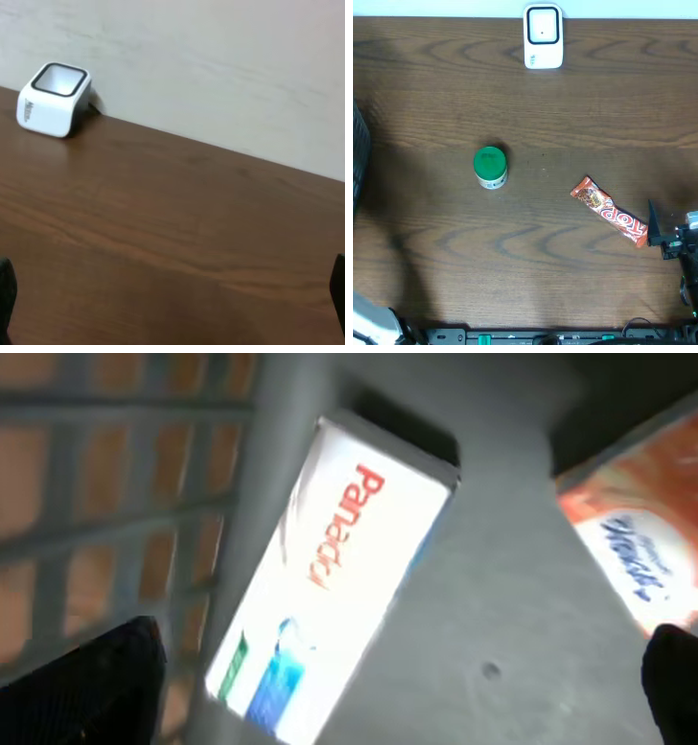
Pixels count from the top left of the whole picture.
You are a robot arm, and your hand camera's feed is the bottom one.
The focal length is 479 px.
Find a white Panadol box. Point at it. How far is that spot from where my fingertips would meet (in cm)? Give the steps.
Where the fingertips would meet: at (406, 649), depth ≈ 9.5 cm
White Panadol box: at (332, 585), depth ≈ 17.0 cm
Ahead = object depth - fingertip depth = 17.0 - 9.5 = 7.5 cm
Right of the fingertips ≈ -2.7 cm
Down from the fingertips ≈ 0.4 cm
Total distance = sqrt(ahead^2 + right^2 + down^2) = sqrt(7.5^2 + (-2.7)^2 + 0.4^2) = 8.0 cm
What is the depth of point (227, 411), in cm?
16.9
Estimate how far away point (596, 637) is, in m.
0.168
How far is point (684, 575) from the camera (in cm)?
13.4
